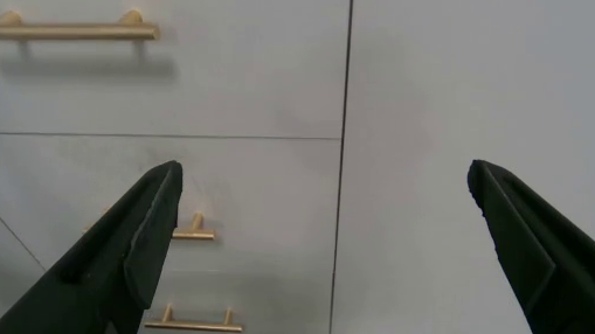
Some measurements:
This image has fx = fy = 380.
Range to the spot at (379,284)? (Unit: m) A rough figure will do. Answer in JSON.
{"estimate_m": 0.46}
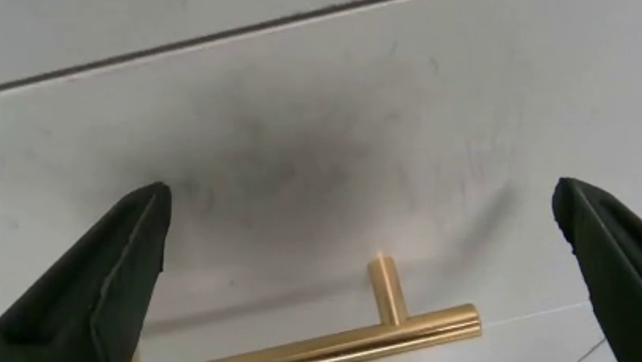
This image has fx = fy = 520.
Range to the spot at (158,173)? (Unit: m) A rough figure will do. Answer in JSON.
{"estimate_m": 0.14}
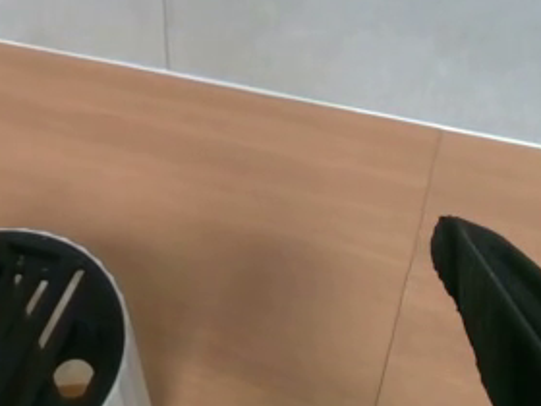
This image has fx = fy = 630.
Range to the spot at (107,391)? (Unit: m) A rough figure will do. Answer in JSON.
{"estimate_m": 0.28}
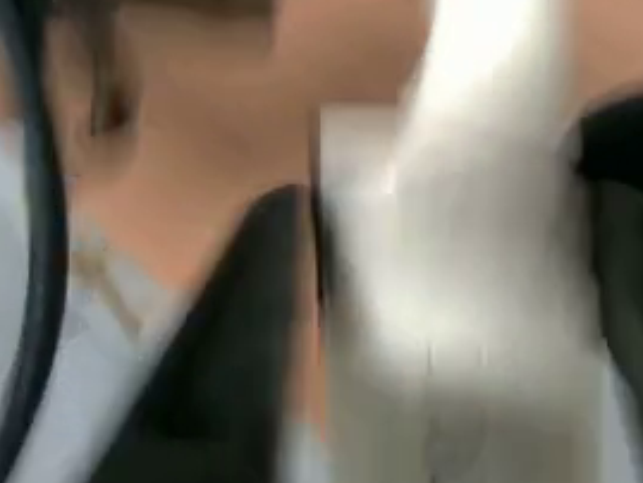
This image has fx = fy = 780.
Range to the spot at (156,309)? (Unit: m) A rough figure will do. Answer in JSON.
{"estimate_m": 0.51}
